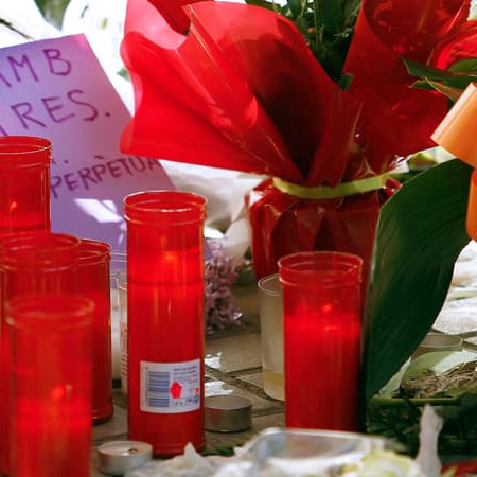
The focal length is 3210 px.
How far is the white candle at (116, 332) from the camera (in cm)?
258.1
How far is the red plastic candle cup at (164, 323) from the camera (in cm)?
239.8
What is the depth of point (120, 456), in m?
2.359
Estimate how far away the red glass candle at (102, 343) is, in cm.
247.9
